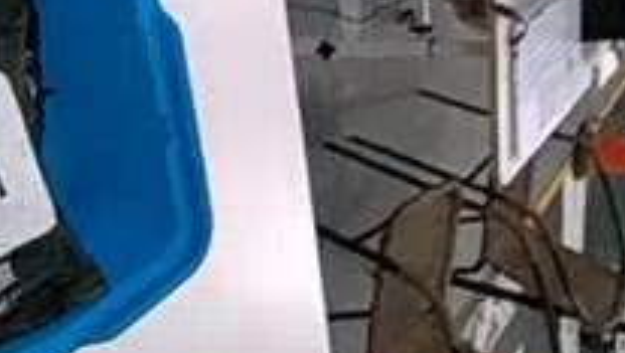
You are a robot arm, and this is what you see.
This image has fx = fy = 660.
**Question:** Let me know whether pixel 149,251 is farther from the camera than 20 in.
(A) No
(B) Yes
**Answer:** (A)

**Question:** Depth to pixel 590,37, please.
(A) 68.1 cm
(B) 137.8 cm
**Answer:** (B)

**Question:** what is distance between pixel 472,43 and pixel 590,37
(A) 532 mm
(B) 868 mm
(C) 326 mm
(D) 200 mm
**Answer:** (C)

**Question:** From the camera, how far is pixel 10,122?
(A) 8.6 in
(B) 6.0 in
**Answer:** (A)

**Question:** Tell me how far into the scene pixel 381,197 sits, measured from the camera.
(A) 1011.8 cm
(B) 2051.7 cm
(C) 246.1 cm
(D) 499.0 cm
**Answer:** (C)

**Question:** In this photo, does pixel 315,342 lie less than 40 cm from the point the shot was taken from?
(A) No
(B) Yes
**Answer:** (A)

